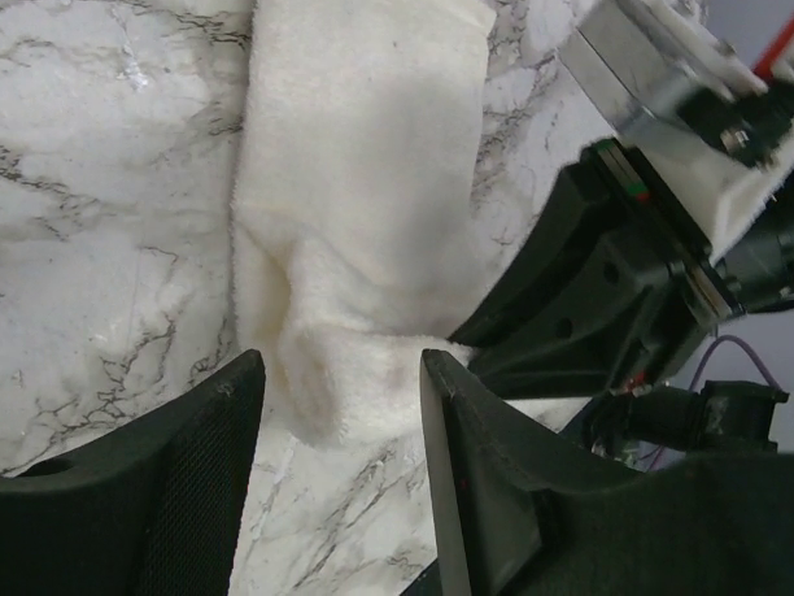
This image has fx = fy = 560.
Measured at the fingertips, my distance to the white towel at (x=361, y=283) is 112mm.
